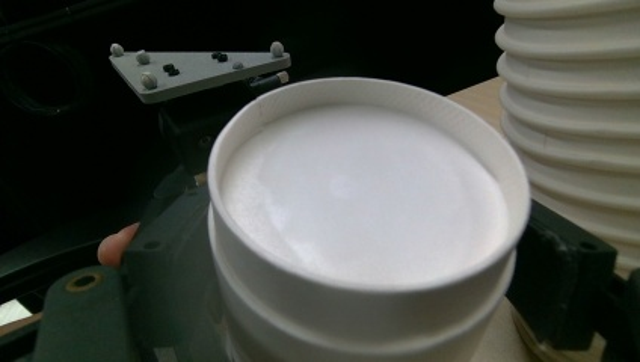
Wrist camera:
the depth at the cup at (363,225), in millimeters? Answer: About 66 millimeters.
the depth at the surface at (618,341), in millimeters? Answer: About 62 millimeters.
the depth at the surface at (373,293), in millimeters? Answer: About 51 millimeters.
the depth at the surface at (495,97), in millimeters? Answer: About 460 millimeters.
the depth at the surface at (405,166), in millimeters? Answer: About 78 millimeters.
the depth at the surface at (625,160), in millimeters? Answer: About 94 millimeters.
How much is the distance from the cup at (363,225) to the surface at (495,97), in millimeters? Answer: 479 millimeters
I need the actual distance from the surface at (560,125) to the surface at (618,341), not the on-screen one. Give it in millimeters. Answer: I get 67 millimeters.
